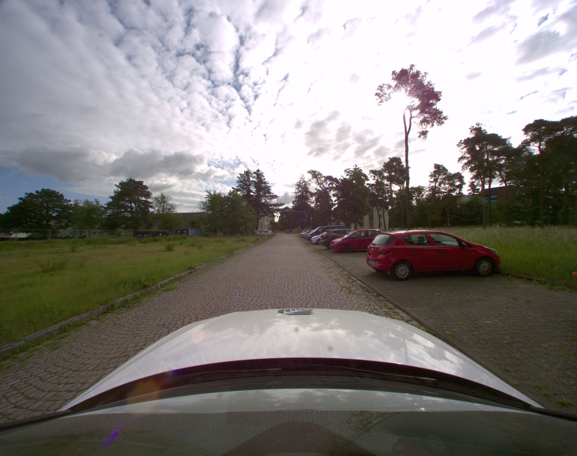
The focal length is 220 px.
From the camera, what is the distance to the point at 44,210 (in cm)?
7214

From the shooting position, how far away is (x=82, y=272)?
28.0ft

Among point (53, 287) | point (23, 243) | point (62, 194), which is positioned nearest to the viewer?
point (53, 287)

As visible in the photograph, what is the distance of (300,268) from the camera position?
836 centimetres

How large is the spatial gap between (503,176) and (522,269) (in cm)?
5262

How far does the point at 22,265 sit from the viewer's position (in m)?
10.2

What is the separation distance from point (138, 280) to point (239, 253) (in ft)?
30.1

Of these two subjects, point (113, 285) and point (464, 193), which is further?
point (464, 193)

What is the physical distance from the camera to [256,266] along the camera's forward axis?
895 centimetres

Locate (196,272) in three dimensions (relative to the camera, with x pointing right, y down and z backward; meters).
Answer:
(-3.81, 1.79, -8.59)

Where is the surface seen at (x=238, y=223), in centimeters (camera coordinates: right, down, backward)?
(-1169, -75, -4671)

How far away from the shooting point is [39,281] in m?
6.54

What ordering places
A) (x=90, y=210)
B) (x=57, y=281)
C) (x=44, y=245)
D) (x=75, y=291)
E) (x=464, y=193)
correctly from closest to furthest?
(x=75, y=291) < (x=57, y=281) < (x=44, y=245) < (x=464, y=193) < (x=90, y=210)

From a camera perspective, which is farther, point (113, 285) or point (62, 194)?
point (62, 194)

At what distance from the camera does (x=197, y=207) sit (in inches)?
1833

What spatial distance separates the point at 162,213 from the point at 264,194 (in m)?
34.6

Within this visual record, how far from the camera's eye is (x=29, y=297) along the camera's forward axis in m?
4.83

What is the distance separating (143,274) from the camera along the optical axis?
6713 mm

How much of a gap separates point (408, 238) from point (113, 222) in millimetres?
78757

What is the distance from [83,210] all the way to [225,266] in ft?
284

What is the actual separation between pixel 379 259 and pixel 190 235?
37.5m

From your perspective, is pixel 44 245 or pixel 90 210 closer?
pixel 44 245

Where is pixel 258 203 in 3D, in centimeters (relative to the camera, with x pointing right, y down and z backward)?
(-1033, -693, -6565)
